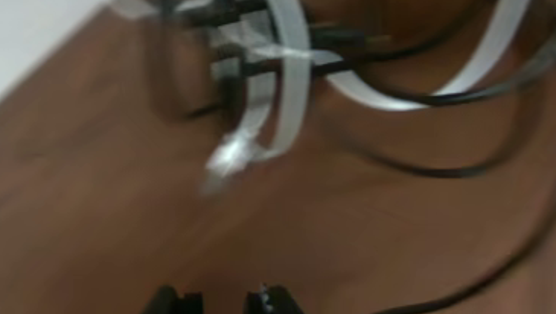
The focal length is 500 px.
[INFO] point (86, 3) depth from viewpoint: 22.9 in
[INFO] more remote of point (535, 217) and point (465, 86): point (465, 86)
[INFO] est. distance point (536, 256) to point (536, 246): 0.3 in
